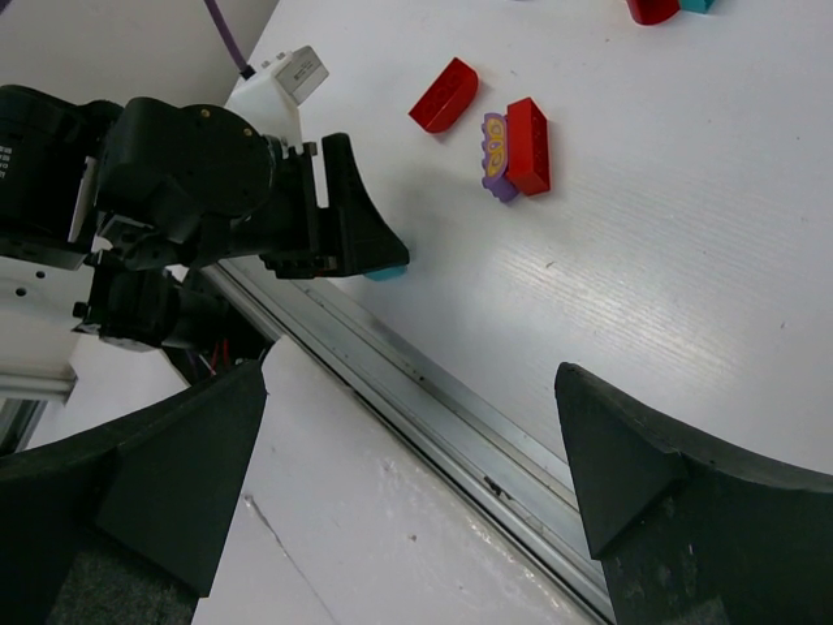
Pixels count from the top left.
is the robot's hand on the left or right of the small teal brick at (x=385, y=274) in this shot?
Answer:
right
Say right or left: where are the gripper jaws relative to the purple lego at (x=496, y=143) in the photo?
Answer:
left
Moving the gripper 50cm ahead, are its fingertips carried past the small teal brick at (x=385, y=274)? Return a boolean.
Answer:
true
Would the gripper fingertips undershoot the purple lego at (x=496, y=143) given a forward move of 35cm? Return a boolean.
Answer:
false
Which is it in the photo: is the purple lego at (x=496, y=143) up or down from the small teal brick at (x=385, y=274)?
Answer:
up
